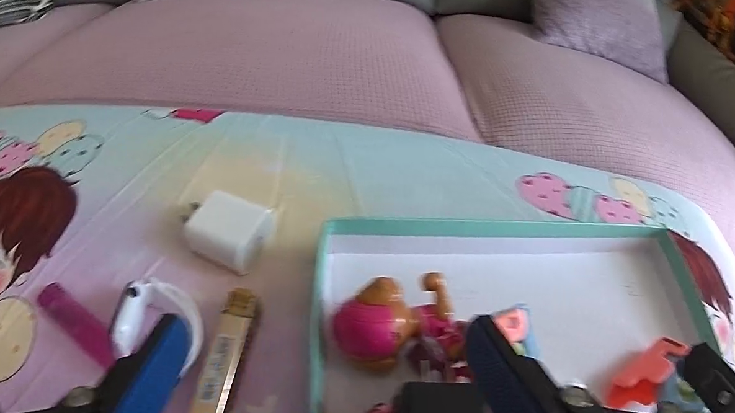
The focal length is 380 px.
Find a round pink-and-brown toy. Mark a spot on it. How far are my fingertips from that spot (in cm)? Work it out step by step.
Where the fingertips would meet: pixel (323, 315), depth ~ 13.1 cm
Round pink-and-brown toy: pixel (376, 328), depth ~ 16.7 cm
Ahead = object depth - fingertip depth = 16.7 - 13.1 = 3.6 cm
Right of the fingertips ~ 2.4 cm
Down from the fingertips ~ 1.6 cm
Distance = sqrt(ahead**2 + right**2 + down**2) = sqrt(3.6**2 + 2.4**2 + 1.6**2) = 4.6 cm
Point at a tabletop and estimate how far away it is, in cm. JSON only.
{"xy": [263, 174], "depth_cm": 28.7}
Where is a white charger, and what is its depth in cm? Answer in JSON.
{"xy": [229, 238], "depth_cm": 21.9}
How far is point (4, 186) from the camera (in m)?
0.259
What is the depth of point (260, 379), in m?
0.186
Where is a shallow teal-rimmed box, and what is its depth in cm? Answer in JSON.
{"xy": [500, 226], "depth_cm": 22.6}
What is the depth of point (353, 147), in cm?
31.9
